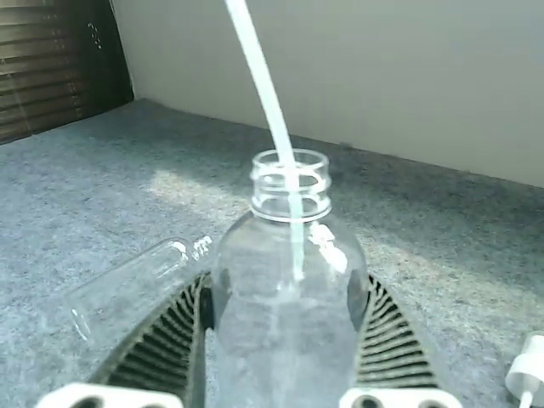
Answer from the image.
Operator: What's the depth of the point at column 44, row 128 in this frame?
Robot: 62.5 cm, roughly.
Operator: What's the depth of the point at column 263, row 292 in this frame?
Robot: 9.9 cm, roughly.
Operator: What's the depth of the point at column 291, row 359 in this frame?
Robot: 10.4 cm, roughly.
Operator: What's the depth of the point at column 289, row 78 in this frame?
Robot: 51.9 cm, roughly.
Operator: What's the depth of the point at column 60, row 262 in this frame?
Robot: 33.5 cm, roughly.
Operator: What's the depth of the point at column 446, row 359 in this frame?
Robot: 23.8 cm, roughly.
